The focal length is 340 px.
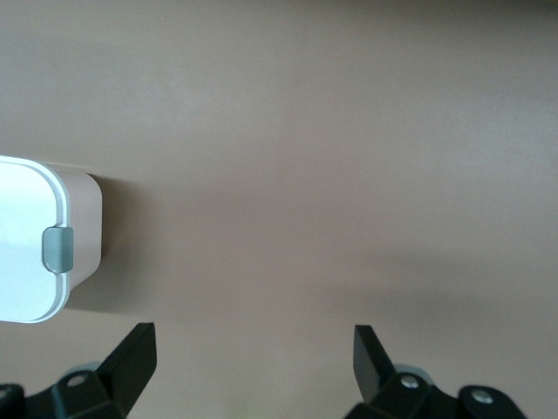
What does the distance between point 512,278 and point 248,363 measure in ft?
1.669

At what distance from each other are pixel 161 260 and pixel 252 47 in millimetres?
406

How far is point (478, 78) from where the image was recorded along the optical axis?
551 mm

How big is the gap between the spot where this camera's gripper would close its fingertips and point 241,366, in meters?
0.539

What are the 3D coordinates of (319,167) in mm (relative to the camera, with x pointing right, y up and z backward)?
(66, 75, -583)

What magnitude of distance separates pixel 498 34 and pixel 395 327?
526 mm

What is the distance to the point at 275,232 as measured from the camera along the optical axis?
60.3cm

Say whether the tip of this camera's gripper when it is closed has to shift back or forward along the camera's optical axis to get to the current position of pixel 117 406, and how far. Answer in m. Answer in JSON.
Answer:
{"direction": "back", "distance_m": 0.049}

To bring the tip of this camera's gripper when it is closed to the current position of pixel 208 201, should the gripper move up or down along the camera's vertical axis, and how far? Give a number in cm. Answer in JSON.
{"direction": "up", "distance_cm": 7.7}

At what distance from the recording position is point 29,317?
0.479m

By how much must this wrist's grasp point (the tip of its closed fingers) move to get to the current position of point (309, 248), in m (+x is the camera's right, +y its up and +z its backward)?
(0.061, -0.007, -0.441)

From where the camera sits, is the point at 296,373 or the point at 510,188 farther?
the point at 296,373

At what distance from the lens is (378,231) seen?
59.5 cm

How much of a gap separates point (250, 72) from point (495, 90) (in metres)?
0.408

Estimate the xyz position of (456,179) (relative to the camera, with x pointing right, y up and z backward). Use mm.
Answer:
(301, 54, -577)

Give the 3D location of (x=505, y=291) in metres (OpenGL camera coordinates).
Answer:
(0.404, -0.144, -0.602)

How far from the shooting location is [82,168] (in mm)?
598

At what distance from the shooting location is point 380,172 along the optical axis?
0.580 meters

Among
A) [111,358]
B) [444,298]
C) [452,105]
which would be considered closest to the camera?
[111,358]

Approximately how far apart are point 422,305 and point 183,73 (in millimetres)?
586

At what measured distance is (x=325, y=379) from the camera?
0.641m

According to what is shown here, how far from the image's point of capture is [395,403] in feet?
0.321

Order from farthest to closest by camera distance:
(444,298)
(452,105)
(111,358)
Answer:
(444,298) > (452,105) > (111,358)

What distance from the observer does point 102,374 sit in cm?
11.4

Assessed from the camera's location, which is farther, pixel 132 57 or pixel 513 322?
pixel 513 322

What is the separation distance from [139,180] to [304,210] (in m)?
0.299
